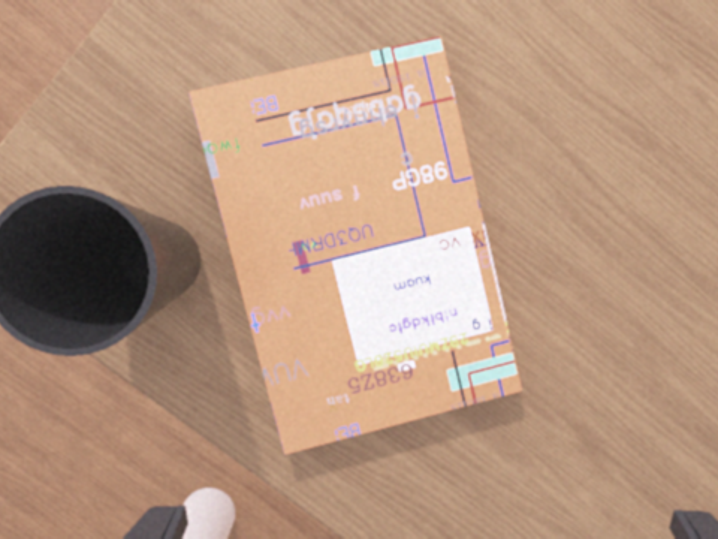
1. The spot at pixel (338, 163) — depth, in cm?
I'd say 33.5 cm.
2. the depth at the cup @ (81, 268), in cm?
30.5 cm, roughly.
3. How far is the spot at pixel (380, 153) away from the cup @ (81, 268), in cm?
About 17.3 cm apart.
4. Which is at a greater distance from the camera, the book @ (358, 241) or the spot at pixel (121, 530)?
That would be the spot at pixel (121, 530).
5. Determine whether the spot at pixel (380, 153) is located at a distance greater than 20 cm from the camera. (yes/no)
yes
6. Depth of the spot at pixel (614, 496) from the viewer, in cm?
36.8 cm or so.
